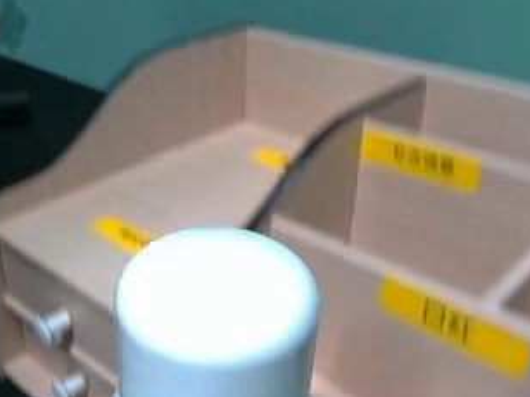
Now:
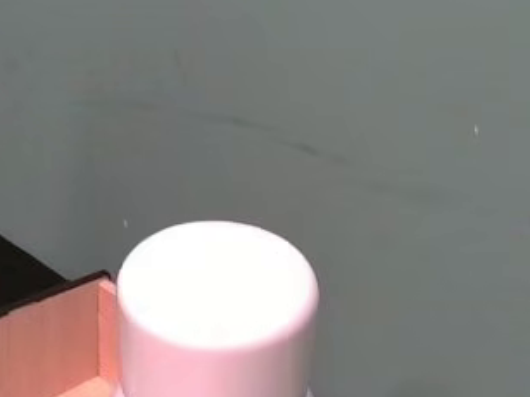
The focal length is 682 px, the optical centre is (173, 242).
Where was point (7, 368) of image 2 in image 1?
[183, 93]
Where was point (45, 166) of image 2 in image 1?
[141, 5]
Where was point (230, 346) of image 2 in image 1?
moved
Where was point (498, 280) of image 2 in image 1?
out of view
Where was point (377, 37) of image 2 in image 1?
out of view
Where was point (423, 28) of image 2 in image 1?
out of view
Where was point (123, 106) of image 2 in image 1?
out of view
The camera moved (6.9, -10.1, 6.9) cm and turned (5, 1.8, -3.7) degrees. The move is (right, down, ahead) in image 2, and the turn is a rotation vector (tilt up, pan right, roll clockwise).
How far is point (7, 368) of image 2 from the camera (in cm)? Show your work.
In image 1: (183, 93)
Lens distortion: small
Corrected for the turn = (183, 93) rotated by (-5, -1.8, 3.7) degrees = (169, 155)
Disparity in y = 155 - 368 = -213 px
Pixels from centre = 155 - 242 = -87 px
Depth = (focal length × move down - pixels from centre × move ahead) / disparity = (682 × (-10.1) - (-87) × 6.9) / (-213) = (-6888.2 - (-600.3)) / (-213) = -6287.9 / (-213) = 29.5 cm
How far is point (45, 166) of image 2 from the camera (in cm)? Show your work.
In image 1: (141, 5)
Lens distortion: small
Corrected for the turn = (141, 5) rotated by (-5, -1.8, 3.7) degrees = (134, 67)
Disparity in y = 67 - 166 = -99 px
Pixels from centre = 67 - 242 = -175 px
Depth = (focal length × move down - pixels from centre × move ahead) / disparity = (682 × (-10.1) - (-175) × 6.9) / (-99) = (-6888.2 - (-1207.5)) / (-99) = -5680.7 / (-99) = 57.4 cm
